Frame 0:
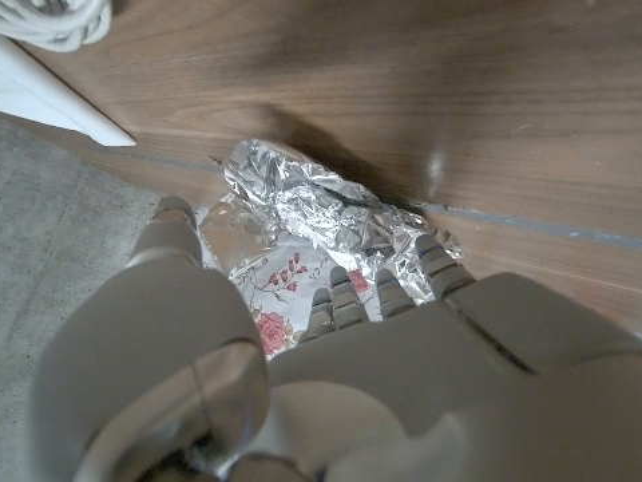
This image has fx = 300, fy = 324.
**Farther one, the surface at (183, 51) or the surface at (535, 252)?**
the surface at (535, 252)

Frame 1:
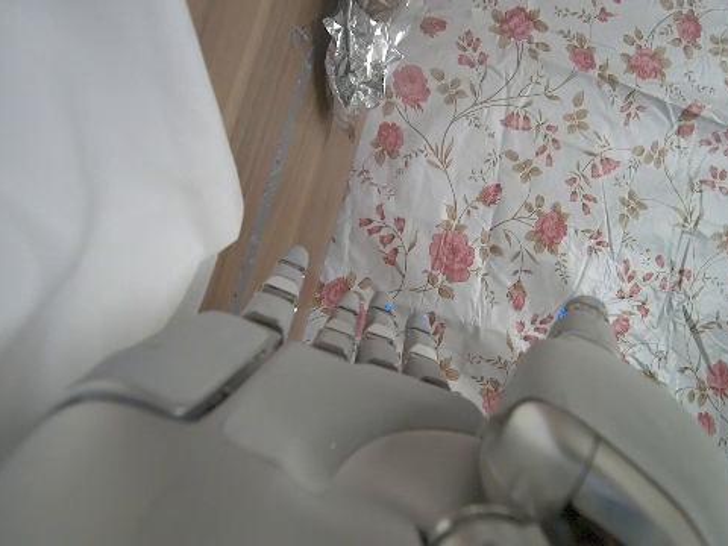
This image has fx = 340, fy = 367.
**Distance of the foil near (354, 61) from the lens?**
333 mm

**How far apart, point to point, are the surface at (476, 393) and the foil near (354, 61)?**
483 mm

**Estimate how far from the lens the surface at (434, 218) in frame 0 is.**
274 mm

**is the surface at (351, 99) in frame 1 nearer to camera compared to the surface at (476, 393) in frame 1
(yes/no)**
yes

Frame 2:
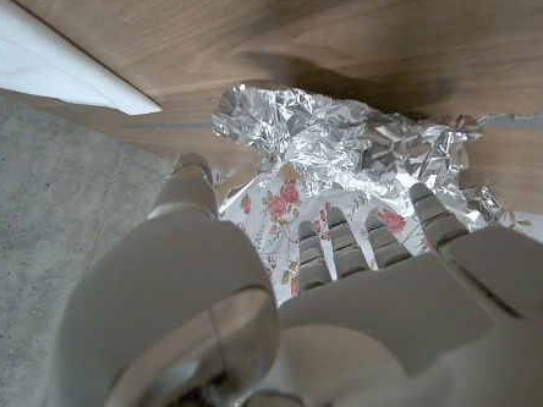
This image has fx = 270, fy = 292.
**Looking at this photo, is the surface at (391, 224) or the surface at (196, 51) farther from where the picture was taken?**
the surface at (391, 224)

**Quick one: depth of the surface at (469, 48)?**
124 mm

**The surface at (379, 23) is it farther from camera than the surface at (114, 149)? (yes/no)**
no

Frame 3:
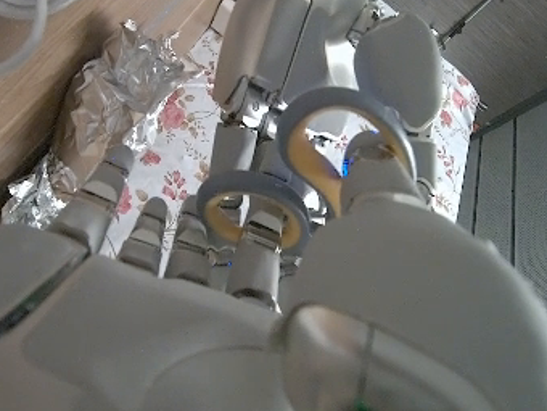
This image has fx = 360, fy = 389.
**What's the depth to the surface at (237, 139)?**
188 mm

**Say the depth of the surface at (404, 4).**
2006 mm

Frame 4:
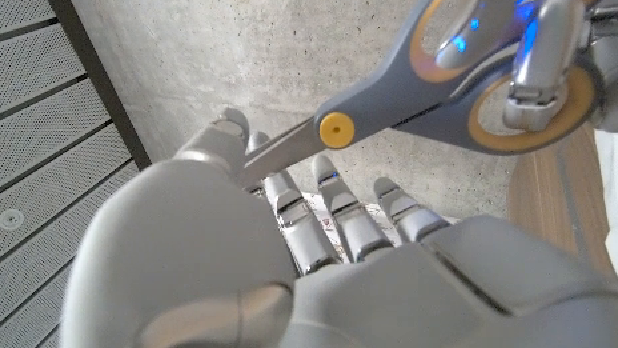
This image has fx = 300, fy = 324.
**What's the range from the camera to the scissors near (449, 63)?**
118 mm

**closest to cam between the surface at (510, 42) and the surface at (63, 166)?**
the surface at (510, 42)

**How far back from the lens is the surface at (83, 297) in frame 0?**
814 mm

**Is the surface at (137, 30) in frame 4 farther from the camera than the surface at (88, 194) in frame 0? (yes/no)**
yes

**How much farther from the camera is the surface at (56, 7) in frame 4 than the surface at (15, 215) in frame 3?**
738 mm

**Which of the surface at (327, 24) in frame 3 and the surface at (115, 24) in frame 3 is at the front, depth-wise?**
the surface at (327, 24) in frame 3

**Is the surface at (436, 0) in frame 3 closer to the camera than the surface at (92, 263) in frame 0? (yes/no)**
no

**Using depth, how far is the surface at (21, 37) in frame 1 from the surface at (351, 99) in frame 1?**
285 mm

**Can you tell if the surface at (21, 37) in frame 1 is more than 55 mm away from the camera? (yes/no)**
yes

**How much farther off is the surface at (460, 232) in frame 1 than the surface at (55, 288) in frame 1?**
459 mm

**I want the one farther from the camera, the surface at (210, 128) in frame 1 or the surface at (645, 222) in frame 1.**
the surface at (645, 222) in frame 1

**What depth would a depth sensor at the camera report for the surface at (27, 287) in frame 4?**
1062 mm

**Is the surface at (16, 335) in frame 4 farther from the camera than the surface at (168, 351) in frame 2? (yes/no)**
yes

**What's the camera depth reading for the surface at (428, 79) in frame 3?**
191 mm

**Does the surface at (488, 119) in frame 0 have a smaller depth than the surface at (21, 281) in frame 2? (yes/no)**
yes

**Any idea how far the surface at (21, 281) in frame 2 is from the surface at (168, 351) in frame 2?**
916 mm

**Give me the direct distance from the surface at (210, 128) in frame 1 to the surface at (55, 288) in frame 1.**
93 mm

